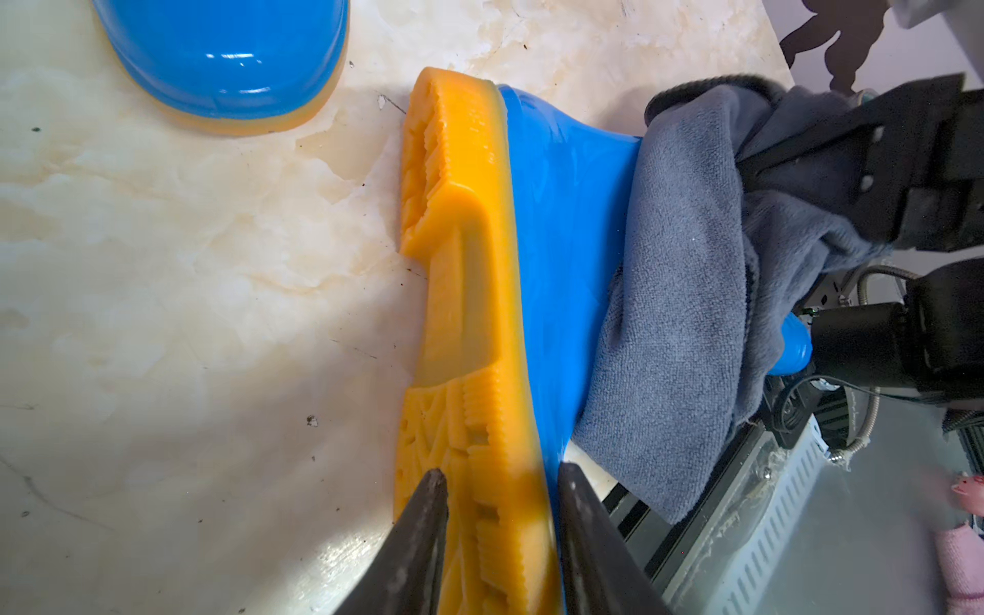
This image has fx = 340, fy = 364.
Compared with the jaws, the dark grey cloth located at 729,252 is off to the right.
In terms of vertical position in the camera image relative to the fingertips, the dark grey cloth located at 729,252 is further up.
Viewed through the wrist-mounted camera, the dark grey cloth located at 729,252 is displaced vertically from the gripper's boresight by 32 mm up.
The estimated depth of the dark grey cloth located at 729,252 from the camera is 160 mm.
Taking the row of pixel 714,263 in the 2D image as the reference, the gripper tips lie below it.
